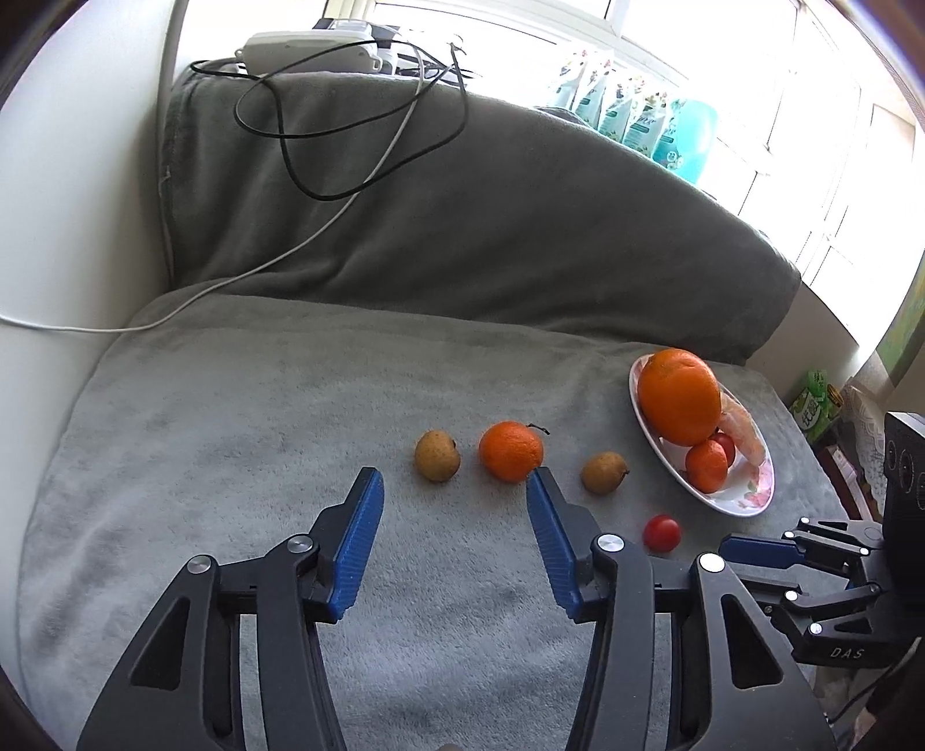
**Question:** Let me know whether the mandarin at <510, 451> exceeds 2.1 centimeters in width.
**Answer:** Yes.

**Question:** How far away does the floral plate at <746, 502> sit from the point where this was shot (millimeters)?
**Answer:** 200 millimeters.

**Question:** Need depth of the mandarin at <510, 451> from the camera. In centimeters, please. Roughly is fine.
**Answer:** 19 centimeters.

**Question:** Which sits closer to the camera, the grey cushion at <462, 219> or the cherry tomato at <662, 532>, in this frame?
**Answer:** The cherry tomato.

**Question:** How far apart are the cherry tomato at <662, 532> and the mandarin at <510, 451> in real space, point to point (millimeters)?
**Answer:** 113 millimeters.

